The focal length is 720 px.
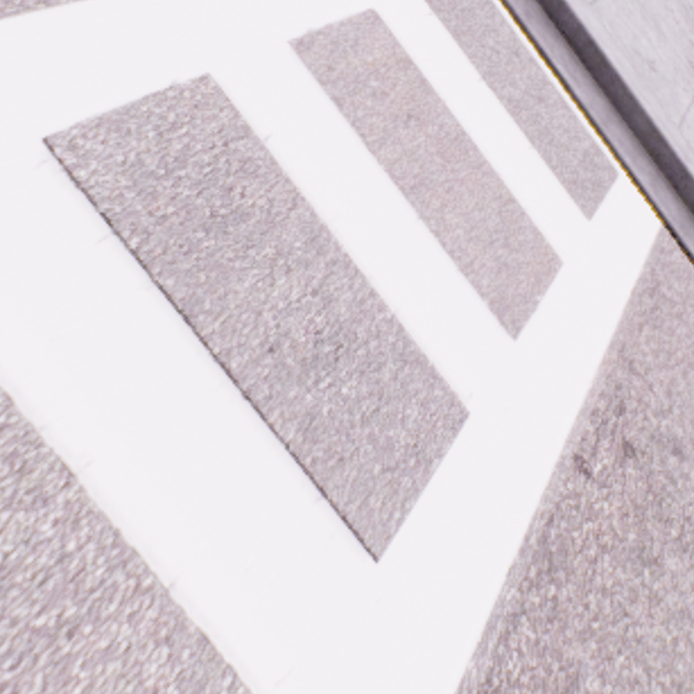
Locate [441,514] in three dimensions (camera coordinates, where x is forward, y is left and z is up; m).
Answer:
(3.03, -0.39, -0.63)

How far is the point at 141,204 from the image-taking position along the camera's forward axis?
2.63 metres

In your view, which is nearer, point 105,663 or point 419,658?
point 105,663

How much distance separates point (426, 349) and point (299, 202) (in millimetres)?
860

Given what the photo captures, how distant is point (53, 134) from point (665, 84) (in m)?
5.14

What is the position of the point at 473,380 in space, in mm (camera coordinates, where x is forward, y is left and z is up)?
(3394, -593, -132)

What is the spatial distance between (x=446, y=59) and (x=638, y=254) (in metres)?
1.93

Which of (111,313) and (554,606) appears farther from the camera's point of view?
(554,606)

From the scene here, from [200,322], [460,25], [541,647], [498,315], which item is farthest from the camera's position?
[460,25]

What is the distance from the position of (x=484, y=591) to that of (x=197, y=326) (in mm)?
1530

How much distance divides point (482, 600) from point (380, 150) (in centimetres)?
204

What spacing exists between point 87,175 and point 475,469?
1955 mm

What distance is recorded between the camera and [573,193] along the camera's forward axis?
4.57m

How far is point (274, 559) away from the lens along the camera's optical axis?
255 centimetres

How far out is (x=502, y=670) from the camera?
2980mm

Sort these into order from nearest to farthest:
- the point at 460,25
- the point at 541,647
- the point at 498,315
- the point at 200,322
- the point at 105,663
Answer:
the point at 105,663, the point at 200,322, the point at 541,647, the point at 498,315, the point at 460,25

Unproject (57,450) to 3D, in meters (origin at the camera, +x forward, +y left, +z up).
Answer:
(2.24, 0.81, -0.26)

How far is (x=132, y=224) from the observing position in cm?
258

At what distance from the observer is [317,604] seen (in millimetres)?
2598

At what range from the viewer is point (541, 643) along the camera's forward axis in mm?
3142

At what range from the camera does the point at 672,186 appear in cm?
543

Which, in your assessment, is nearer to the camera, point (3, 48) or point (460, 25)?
point (3, 48)

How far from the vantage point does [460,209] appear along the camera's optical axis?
3.76 metres
